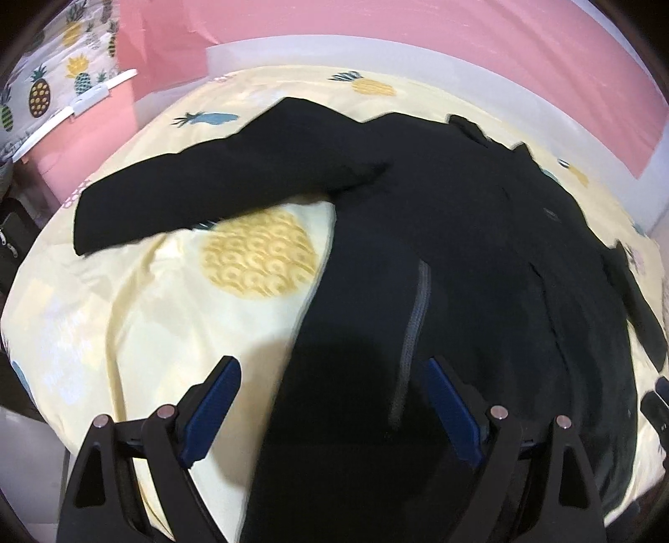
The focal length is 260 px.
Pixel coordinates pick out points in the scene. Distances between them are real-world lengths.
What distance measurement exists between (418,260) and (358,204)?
0.088 meters

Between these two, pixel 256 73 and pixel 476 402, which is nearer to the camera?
pixel 476 402

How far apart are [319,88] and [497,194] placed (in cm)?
48.9

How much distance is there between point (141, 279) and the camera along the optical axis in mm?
199

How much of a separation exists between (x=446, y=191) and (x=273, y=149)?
0.676 ft

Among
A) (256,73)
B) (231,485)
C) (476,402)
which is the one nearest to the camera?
(476,402)

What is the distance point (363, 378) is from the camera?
0.162 metres

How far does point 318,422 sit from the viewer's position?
0.475ft

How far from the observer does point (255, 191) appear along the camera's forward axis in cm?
24.1

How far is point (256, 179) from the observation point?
241mm

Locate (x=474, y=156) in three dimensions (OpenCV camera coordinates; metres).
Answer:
(0.229, -0.208, 0.325)

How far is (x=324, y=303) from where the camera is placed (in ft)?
0.640

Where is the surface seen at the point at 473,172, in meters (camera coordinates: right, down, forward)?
(0.201, -0.162, 0.297)

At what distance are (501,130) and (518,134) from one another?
0.267ft

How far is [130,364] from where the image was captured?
156 millimetres

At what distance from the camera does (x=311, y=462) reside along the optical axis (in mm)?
129

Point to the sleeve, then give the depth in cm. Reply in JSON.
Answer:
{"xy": [208, 187], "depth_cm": 23.3}

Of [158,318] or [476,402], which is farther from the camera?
[158,318]
